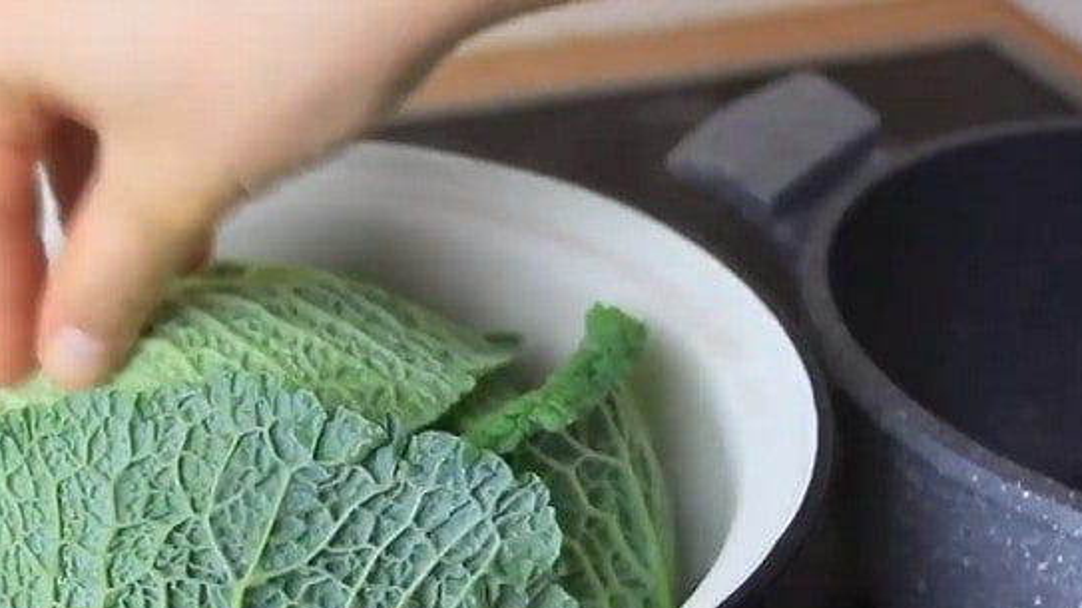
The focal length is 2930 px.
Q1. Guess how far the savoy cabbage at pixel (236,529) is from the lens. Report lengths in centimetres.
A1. 58.2 centimetres.

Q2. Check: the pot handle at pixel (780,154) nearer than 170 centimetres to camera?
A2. Yep.

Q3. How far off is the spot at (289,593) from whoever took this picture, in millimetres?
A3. 580 millimetres.

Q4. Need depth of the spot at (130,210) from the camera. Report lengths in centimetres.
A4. 55.9 centimetres.

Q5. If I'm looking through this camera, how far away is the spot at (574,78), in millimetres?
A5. 980 millimetres.

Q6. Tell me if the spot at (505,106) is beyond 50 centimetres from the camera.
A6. Yep.

